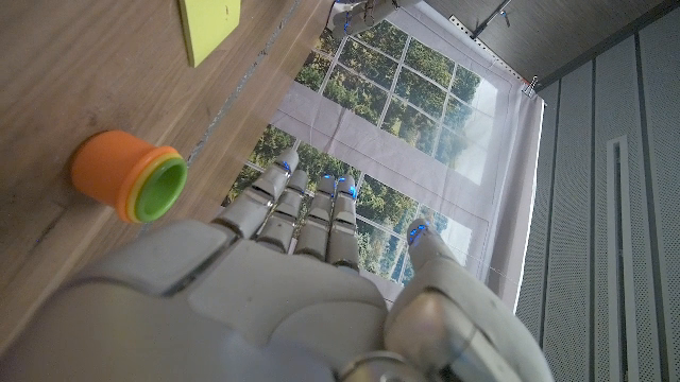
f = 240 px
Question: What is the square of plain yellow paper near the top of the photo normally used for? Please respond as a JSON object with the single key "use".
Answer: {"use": "writing short notes or reminders"}

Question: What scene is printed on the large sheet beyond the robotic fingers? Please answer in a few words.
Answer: Trees behind window panes

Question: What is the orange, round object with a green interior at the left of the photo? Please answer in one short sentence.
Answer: It appears to be a set of nested plastic cups.

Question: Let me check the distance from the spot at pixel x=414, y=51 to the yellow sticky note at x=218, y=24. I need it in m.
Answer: 0.779 m

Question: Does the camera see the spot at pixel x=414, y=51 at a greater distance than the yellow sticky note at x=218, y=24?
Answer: yes

